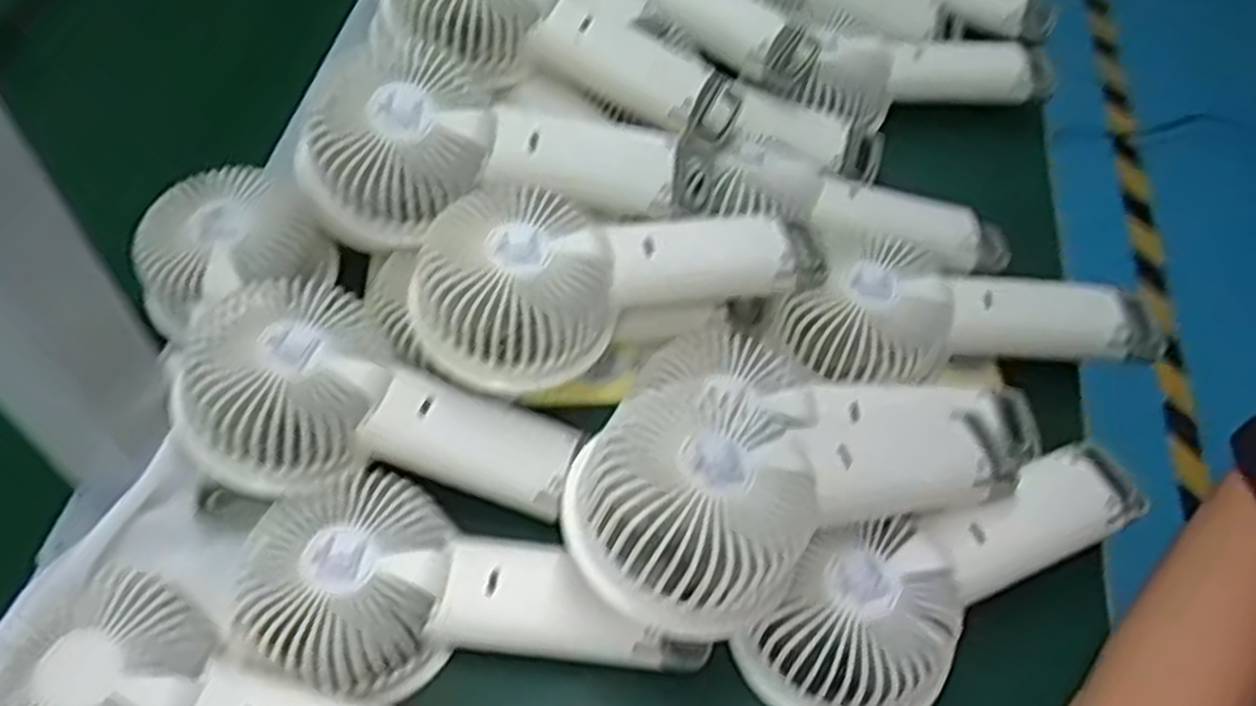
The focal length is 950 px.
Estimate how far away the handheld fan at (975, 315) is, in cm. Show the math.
Opposite edges: (765, 315), (1148, 315)
Actual size ≈ 17.9 cm
Size in the image = 1148 - 765 = 383 px
Depth = focal length × actual size / size in the image = 950 × 17.9 / 383 = 44.4 cm
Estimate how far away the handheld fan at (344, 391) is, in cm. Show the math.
Opposite edges: (168, 399), (581, 433)
Actual size ≈ 17.6 cm
Size in the image = √((581 - 168)² + (433 - 399)²) = 414 px
Depth = focal length × actual size / size in the image = 950 × 17.6 / 414 = 40.4 cm
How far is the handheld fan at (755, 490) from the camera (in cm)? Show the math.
Opposite edges: (583, 578), (940, 388)
Actual size ≈ 16.1 cm
Size in the image = √((940 - 583)² + (578 - 388)²) = 404 px
Depth = focal length × actual size / size in the image = 950 × 16.1 / 404 = 37.9 cm
